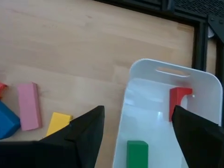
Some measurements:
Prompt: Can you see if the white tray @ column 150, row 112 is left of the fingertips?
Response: No.

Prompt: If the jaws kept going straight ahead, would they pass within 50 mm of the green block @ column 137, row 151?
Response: No.

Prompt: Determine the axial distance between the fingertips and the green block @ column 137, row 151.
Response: Approx. 84 mm.

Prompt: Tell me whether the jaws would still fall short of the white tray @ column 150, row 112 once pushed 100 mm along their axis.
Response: Yes.

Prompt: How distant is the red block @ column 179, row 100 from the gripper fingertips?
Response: Approx. 171 mm.

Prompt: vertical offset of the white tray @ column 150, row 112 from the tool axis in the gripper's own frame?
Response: 90 mm down.

